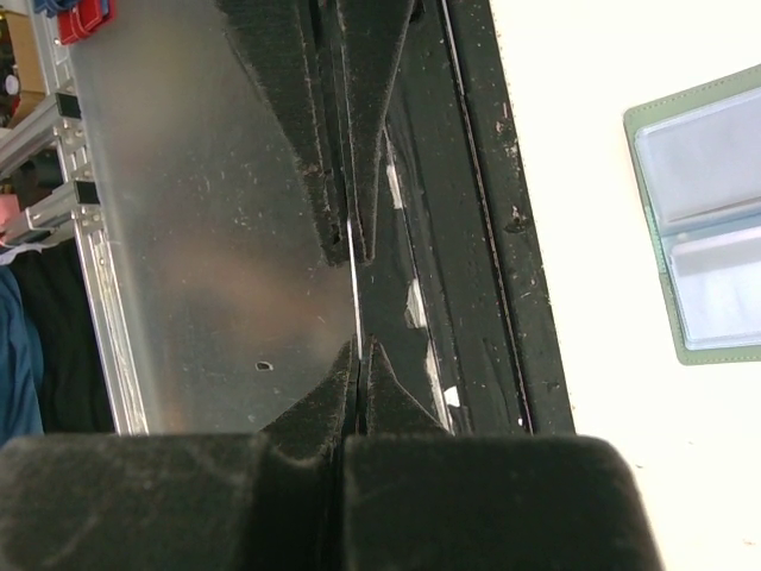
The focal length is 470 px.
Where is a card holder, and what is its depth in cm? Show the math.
Location: (696, 137)
Edge pixels: (692, 89), (692, 363)
Size in pixels = 363 - 89 = 274 px
Physical size ≈ 15.9 cm
Depth = focal length * physical size / size in pixels = 470 * 15.9 / 274 = 27.3 cm
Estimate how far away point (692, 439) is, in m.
0.285
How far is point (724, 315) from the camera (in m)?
0.262
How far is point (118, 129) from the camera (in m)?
0.575
